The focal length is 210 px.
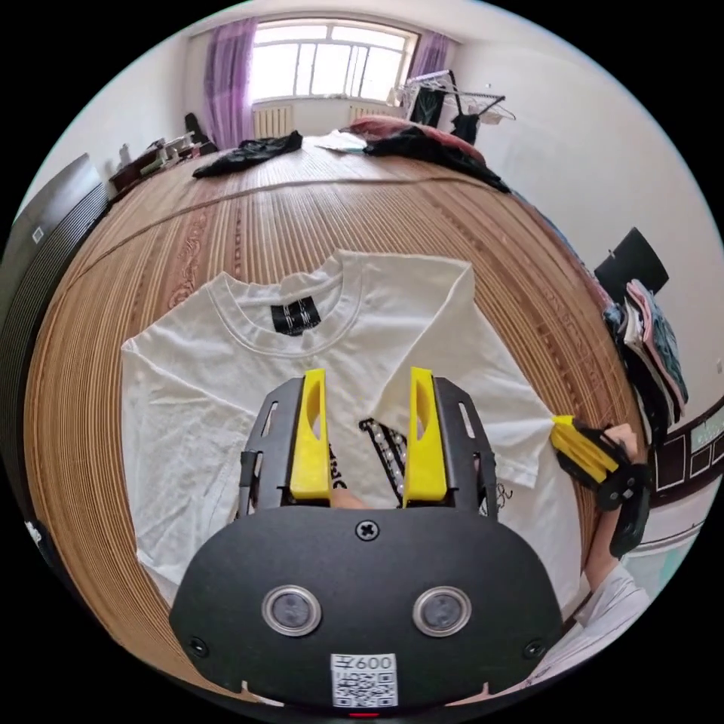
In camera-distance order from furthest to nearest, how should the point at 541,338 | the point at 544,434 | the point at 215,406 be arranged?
1. the point at 541,338
2. the point at 544,434
3. the point at 215,406

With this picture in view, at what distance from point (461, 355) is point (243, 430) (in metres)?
0.442

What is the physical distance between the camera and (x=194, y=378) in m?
0.315

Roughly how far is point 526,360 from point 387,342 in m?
0.367

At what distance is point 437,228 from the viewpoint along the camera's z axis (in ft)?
1.994

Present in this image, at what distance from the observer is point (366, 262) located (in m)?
0.468

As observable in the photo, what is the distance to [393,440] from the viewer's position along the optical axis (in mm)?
346

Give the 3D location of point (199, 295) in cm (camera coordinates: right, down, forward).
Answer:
(-36.5, -16.6, 36.7)

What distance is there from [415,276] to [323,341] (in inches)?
11.24

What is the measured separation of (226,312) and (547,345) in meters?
0.805

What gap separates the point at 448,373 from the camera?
0.409 meters

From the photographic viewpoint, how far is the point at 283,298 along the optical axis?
40.7cm

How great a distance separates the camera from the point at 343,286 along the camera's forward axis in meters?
0.446

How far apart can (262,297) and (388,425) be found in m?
0.357

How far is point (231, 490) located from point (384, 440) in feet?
0.862

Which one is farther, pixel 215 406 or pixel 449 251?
pixel 449 251

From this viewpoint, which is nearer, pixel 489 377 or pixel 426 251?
pixel 489 377

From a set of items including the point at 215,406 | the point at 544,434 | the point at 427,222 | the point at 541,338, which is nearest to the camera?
the point at 215,406

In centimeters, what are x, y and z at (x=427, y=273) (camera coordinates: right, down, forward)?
(15.9, -24.6, 49.5)

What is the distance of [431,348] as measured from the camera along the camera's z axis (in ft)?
1.391

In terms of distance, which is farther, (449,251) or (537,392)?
(449,251)

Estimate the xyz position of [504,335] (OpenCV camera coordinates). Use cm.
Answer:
(35.1, -8.7, 46.5)

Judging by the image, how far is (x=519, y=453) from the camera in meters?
0.360
